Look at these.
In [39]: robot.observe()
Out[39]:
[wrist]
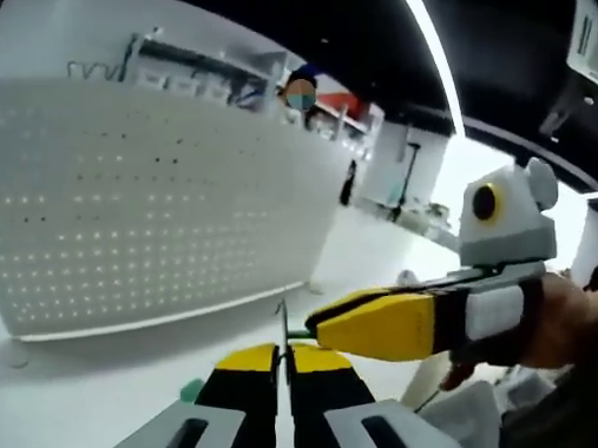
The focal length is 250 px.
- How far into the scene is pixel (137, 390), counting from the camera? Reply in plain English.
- Roughly 9 inches from the viewpoint.
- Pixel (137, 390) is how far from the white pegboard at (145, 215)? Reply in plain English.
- I get 10 inches.
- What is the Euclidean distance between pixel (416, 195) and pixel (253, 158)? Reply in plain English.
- Just about 201 inches.
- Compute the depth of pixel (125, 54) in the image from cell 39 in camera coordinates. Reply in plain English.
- Looks like 64 inches.
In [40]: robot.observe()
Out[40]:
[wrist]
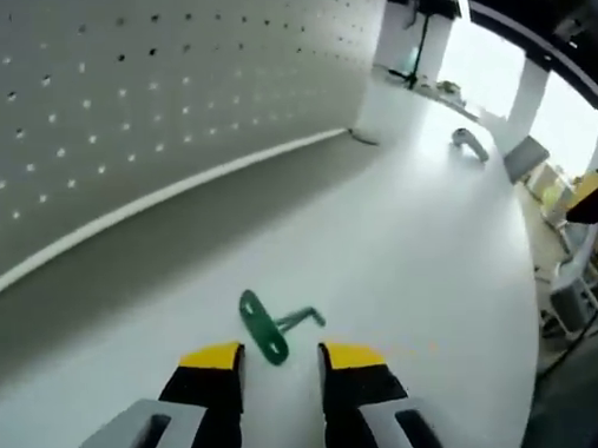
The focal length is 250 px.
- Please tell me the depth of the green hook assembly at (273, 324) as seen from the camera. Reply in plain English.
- Roughly 5 inches from the viewpoint.
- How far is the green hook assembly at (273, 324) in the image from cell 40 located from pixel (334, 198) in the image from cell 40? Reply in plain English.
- My estimate is 6 inches.
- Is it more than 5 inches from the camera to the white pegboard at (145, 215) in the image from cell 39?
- Yes.
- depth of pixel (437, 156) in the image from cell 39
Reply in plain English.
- I'd say 181 inches.
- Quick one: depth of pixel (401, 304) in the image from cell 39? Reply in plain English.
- 3 inches or so.
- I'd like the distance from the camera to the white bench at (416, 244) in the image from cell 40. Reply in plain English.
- Depth: 9 inches.
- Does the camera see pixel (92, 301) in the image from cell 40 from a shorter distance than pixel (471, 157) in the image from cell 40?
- Yes.
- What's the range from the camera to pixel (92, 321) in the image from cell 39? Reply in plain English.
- 11 inches, roughly.
